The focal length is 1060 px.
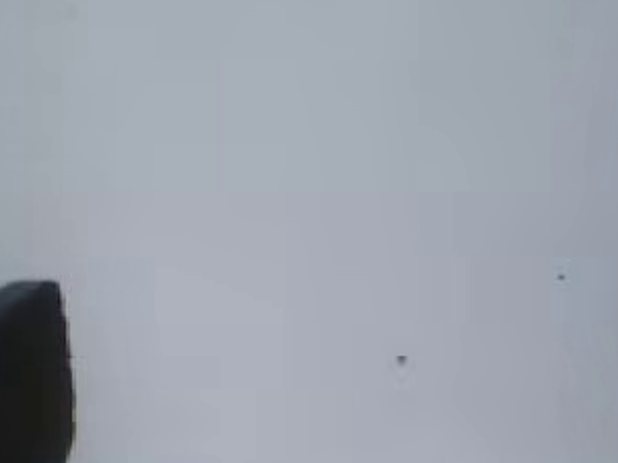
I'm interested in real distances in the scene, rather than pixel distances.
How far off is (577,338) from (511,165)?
0.182 feet

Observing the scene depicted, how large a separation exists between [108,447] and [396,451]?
0.273 feet

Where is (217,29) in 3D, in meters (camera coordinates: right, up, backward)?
(-0.024, 0.054, -0.283)

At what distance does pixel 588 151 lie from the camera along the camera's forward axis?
0.286 m

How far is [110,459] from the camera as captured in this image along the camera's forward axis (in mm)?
326

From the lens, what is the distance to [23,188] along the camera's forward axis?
301 millimetres

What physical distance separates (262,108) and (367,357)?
7.8cm

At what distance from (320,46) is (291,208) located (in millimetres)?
46

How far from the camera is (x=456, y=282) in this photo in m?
0.301

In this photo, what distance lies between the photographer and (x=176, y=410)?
0.320 m

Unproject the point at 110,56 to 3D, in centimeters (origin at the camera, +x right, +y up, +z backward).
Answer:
(-5.2, 4.7, -28.7)

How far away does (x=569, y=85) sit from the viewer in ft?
0.921

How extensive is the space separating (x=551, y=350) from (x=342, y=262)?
0.066 m

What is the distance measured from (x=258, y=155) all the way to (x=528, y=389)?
10.4 centimetres

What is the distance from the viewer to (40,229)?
30.5cm

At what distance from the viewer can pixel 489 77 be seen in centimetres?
28.2

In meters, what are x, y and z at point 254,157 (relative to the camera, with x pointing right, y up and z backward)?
(-0.015, 0.020, -0.294)

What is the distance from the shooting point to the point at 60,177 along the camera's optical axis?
0.299 m
